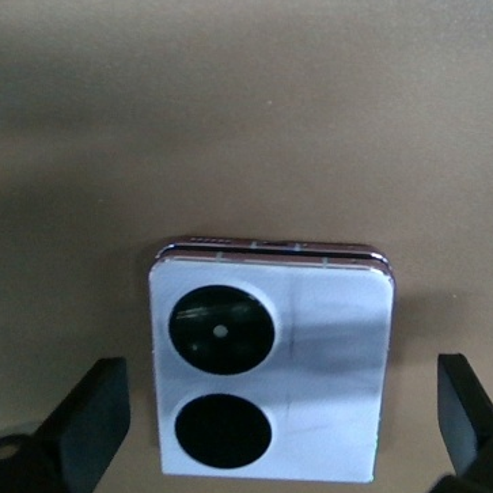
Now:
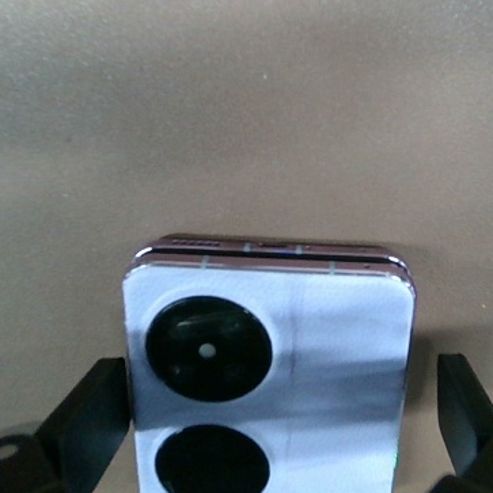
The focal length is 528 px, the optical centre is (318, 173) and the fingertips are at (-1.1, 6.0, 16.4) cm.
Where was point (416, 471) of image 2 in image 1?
[398, 436]
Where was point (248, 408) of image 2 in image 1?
[254, 380]
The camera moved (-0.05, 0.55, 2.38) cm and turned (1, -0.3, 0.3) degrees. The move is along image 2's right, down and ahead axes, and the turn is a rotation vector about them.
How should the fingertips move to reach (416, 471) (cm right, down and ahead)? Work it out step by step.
Match in image 1: (398, 436)
Lens distortion: small
With the camera's turn undone = (398, 436) rotated by (-1, 0.3, -0.3) degrees = (403, 447)
Disparity in y = 447 - 471 = -24 px
Pixels from centre = 447 - 173 = 274 px
Depth = (focal length * move down - pixels from centre * move ahead) / disparity = (528 * 0.55 - 274 * 2.38) / (-24) = (290.4 - 652.12) / (-24) = -361.72 / (-24) = 15.1 cm
Right of the camera = (x - centre x) * depth / focal length = (416 - 318) * 15.1 / 528 = 2.8 cm
Down from the camera = (y - centre y) * depth / focal length = (471 - 173) * 15.1 / 528 = 8.5 cm
From the fingertips = (right, down, depth) - fingertips = (2.8, 8.5, 15.1) - (-1.1, 6.0, 16.4) = (3.9, 2.5, -1.3) cm
Is that point where the fingertips would close? no
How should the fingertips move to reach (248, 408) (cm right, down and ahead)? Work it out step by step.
Match in image 1: (254, 380)
Lens distortion: small
With the camera's turn undone = (254, 380) rotated by (-1, 0.3, -0.3) degrees = (257, 391)
Disparity in y = 391 - 408 = -17 px
Pixels from centre = 391 - 173 = 218 px
Depth = (focal length * move down - pixels from centre * move ahead) / disparity = (528 * 0.55 - 218 * 2.38) / (-17) = (290.4 - 518.84) / (-17) = -228.44 / (-17) = 13.4 cm
Right of the camera = (x - centre x) * depth / focal length = (248 - 318) * 13.4 / 528 = -1.8 cm
Down from the camera = (y - centre y) * depth / focal length = (408 - 173) * 13.4 / 528 = 6.0 cm
From the fingertips = (right, down, depth) - fingertips = (-1.8, 6.0, 13.4) - (-1.1, 6.0, 16.4) = (-0.7, 0.0, -3.0) cm
Is that point where the fingertips would close? maybe
